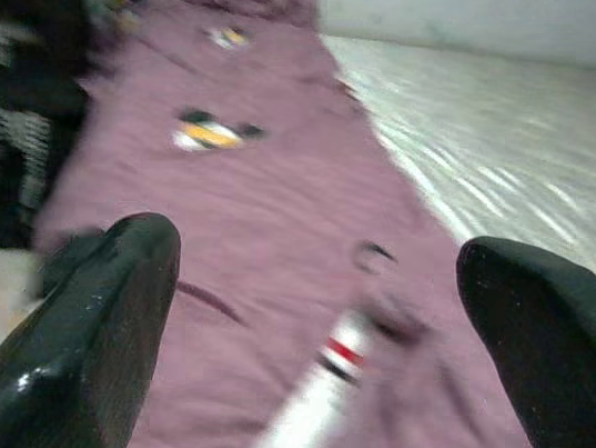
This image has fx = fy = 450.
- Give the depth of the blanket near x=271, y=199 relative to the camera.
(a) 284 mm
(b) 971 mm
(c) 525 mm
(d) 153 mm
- c
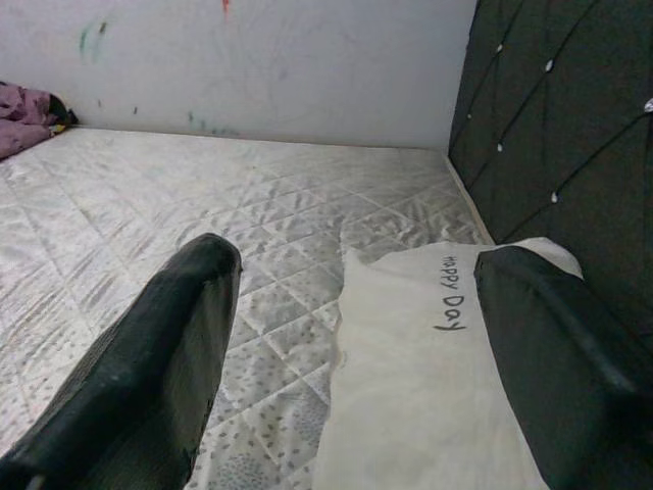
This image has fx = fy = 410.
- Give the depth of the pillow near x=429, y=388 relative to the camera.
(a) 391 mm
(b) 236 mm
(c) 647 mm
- a
